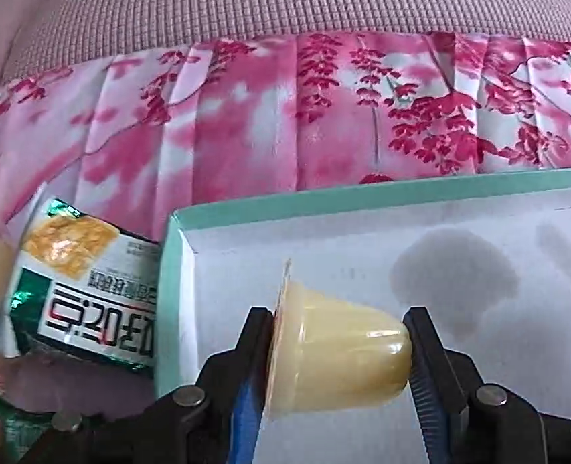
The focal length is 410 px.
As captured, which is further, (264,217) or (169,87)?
(169,87)

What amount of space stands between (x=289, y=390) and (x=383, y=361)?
25mm

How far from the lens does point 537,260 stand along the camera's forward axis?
16.6cm

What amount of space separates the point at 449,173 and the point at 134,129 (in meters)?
0.171

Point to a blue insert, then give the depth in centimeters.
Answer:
(248, 418), 8.3 centimeters

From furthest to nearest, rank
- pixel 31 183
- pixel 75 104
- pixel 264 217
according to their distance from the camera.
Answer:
pixel 75 104, pixel 31 183, pixel 264 217

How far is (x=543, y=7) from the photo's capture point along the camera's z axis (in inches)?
11.12

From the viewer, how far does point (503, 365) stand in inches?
5.65

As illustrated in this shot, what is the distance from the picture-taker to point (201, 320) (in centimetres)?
16.0

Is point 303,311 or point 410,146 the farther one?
point 410,146

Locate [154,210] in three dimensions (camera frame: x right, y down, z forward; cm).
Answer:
(-6.2, -1.0, 18.7)

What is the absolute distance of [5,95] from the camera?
24.1 cm

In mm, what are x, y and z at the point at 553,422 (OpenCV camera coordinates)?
(55, 41, 66)

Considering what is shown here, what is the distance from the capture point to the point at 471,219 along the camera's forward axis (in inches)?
6.86

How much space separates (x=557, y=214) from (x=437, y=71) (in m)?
0.119

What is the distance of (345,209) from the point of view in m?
0.161

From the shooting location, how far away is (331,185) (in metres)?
0.191

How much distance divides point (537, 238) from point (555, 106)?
115mm
